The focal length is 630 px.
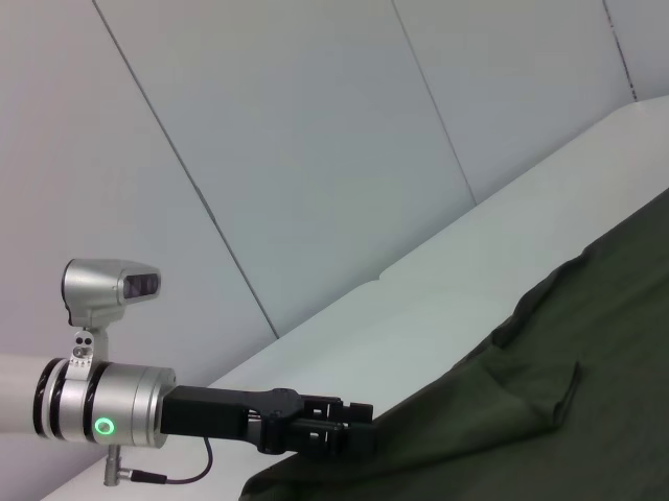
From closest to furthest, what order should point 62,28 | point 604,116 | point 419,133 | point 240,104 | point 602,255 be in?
point 602,255 → point 62,28 → point 240,104 → point 419,133 → point 604,116

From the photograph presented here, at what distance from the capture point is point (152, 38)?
0.78m

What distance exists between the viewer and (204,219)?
2.712 ft

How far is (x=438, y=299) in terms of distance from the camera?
2.399 feet

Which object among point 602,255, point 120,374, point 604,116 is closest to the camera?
point 120,374

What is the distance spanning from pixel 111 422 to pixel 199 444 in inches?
10.07

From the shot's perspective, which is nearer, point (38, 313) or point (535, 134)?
point (38, 313)

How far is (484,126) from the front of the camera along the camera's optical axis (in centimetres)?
101.7

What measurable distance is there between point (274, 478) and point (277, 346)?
1.125 feet

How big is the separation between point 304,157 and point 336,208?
87 mm

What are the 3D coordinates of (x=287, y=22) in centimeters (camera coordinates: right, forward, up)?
(-7.0, 85.3, 31.0)

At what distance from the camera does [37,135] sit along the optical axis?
73.2cm

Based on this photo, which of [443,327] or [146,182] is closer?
[443,327]

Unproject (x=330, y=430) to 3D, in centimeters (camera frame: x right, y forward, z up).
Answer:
(-0.7, 44.4, -12.4)

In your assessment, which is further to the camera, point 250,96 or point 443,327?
point 250,96

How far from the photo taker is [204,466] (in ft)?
2.05

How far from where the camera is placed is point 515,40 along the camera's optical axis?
1024mm

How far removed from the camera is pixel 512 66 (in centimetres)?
102.7

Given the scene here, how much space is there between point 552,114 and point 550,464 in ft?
2.63

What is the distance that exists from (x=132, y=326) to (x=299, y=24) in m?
0.46

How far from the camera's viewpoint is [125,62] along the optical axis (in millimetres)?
767

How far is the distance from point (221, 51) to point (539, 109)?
0.54m

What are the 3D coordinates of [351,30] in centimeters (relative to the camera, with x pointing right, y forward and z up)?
(1.6, 89.7, 31.5)
